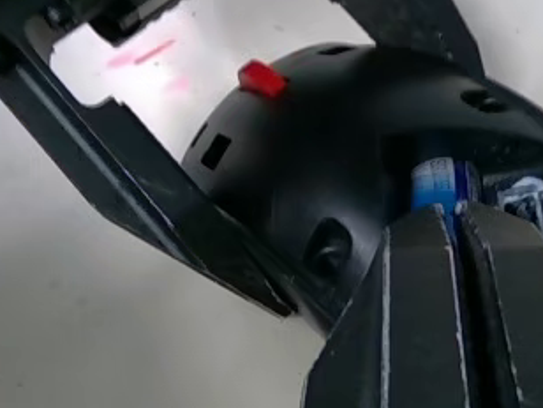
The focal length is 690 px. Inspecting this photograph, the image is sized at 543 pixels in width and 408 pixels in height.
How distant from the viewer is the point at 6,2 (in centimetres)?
13.4

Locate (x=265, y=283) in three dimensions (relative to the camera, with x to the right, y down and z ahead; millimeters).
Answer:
(-1, 15, 133)

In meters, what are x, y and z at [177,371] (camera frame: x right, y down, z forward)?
(-0.018, 0.033, 0.142)

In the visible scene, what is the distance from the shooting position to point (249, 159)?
0.140m

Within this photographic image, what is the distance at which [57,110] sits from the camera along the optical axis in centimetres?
13.2

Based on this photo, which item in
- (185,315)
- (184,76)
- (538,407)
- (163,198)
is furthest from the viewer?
(184,76)

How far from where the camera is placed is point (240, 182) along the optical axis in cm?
13.9

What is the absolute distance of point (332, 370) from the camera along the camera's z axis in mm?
65

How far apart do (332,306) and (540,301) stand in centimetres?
5.6

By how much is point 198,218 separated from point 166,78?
0.095 m

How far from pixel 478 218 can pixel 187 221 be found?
5.5 centimetres

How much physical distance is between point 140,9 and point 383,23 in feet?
0.185

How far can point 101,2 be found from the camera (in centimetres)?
15.4

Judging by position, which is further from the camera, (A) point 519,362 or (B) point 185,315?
(B) point 185,315

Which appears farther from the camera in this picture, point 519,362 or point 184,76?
point 184,76

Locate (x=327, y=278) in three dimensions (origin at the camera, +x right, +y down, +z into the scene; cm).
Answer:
(1.0, 1.3, 12.0)

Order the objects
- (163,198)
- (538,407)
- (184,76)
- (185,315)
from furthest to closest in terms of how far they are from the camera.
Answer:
(184,76)
(185,315)
(163,198)
(538,407)

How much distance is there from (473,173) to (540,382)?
6.7cm

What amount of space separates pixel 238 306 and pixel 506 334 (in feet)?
0.292

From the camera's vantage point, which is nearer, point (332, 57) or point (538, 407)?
point (538, 407)

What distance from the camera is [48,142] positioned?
0.441 ft

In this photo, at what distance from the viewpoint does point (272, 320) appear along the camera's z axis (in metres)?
0.143

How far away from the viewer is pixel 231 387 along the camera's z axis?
136 millimetres
